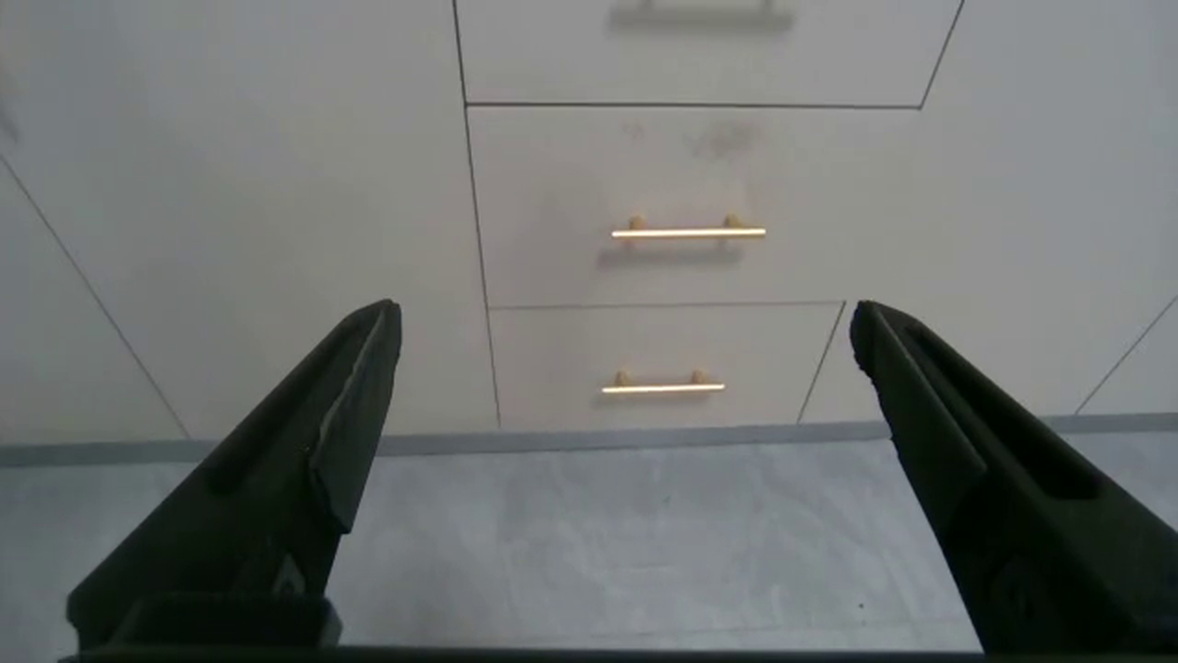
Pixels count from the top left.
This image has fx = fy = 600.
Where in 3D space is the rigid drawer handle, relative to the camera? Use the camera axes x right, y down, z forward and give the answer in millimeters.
(132, 64, 697)
